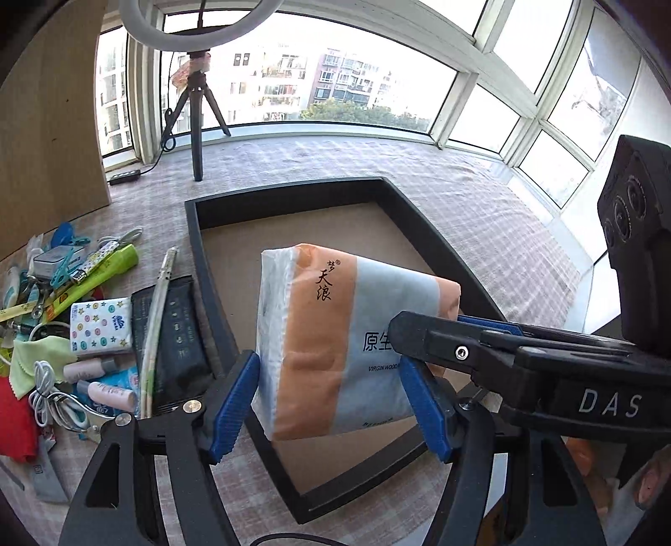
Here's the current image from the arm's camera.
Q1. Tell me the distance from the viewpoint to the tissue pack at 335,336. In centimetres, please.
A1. roughly 9.8 cm

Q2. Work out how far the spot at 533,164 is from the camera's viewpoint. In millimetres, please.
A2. roughly 1010 mm

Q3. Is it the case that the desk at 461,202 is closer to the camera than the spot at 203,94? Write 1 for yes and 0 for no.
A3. 0

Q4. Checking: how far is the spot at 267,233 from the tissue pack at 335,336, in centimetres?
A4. roughly 26.4 cm

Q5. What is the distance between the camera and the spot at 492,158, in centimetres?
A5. roughly 102.1 cm

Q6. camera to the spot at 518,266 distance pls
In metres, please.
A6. roughly 0.461 m

